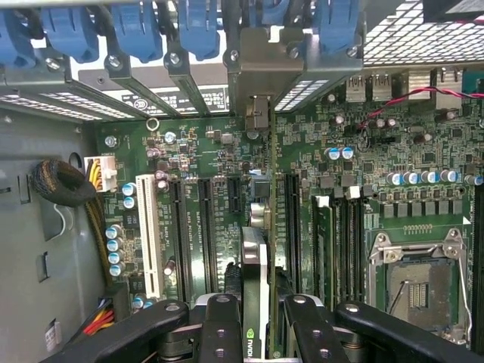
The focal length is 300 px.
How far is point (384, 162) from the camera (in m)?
0.22
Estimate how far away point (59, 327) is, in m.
0.17
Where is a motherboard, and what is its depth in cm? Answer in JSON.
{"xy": [361, 204], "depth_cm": 21.2}
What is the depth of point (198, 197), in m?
0.21
